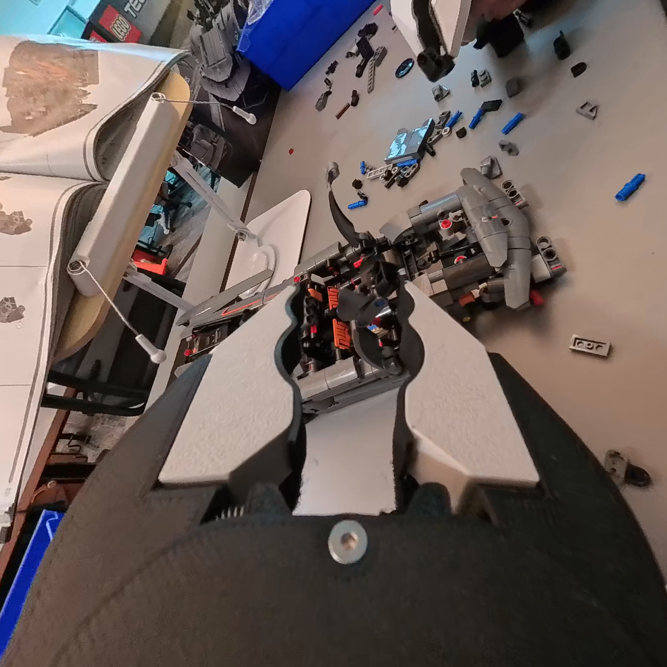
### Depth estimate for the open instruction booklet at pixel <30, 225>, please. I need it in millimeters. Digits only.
247

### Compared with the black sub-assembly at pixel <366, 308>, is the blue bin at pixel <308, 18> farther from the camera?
Yep

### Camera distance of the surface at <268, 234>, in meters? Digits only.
0.449

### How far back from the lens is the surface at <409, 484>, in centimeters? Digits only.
19.9

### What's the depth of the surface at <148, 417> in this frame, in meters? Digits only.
0.077

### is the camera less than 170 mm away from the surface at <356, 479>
Nope

